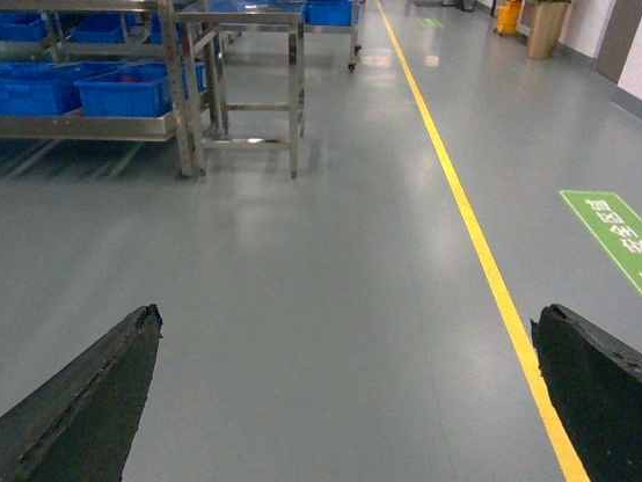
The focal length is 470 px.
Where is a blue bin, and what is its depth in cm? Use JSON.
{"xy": [137, 90], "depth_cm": 203.4}
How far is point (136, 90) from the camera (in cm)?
203.5
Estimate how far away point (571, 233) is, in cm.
194.9
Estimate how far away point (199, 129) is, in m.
2.27
